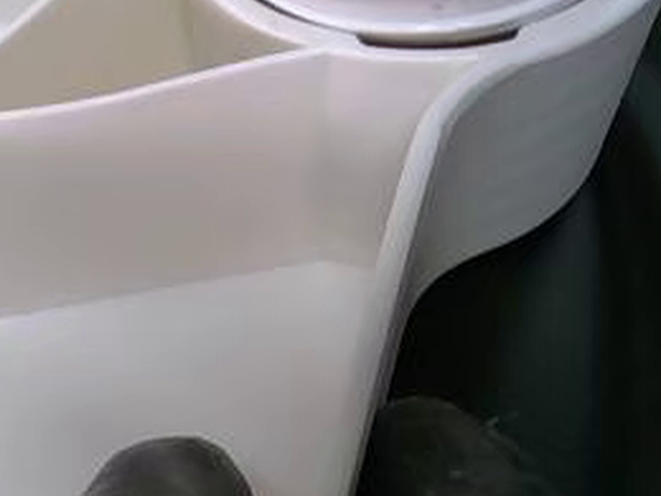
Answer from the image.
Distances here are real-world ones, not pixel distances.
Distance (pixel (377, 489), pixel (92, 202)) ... 2.5 inches.
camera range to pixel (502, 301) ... 5.6 inches.
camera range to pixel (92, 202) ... 5.2 inches.
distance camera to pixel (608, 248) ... 5.7 inches.
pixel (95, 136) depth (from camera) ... 4.9 inches.
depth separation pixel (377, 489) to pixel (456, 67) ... 1.1 inches.
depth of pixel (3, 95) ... 5.4 inches.
